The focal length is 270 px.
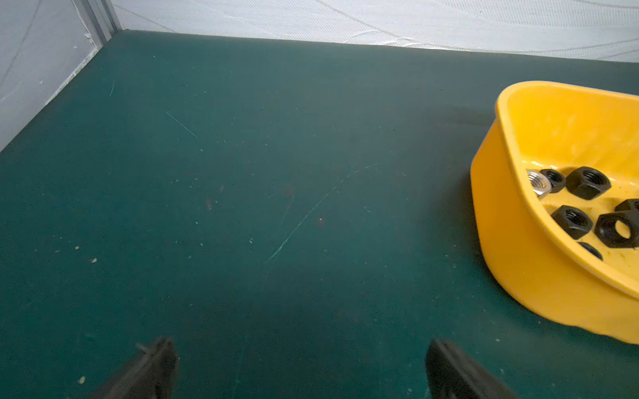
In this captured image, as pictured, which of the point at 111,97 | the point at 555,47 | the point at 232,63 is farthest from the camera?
the point at 555,47

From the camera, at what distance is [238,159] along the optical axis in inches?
9.09

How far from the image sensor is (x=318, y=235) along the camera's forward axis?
19.3 cm

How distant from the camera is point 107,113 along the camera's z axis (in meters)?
0.257

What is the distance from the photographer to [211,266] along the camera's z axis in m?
0.171

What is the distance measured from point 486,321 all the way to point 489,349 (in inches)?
0.59

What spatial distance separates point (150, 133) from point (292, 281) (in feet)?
0.629

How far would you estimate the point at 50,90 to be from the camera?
278 millimetres

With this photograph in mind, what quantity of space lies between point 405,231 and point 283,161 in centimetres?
11.4

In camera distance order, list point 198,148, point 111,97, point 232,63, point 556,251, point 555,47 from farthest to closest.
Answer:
point 555,47
point 232,63
point 111,97
point 198,148
point 556,251

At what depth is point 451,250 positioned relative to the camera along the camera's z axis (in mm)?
194

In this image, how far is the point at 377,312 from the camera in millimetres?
164

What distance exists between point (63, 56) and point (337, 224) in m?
0.376

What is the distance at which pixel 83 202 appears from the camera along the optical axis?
0.627 ft

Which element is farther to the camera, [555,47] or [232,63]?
[555,47]

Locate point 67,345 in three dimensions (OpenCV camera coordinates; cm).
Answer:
(-13.8, 7.5, 13.5)

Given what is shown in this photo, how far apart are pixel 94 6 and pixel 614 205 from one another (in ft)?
1.913

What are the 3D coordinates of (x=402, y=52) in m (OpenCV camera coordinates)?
(0.112, -0.189, 0.380)

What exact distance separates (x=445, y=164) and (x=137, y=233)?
255 mm

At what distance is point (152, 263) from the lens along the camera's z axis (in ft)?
0.550

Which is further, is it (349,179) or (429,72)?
(429,72)

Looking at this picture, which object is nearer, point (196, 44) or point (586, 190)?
point (586, 190)

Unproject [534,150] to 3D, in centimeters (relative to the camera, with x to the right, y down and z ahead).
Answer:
(18.4, -4.0, 24.4)
